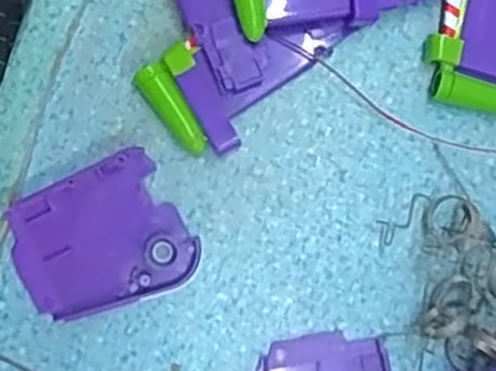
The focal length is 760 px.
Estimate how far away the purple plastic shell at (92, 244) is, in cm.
27.9
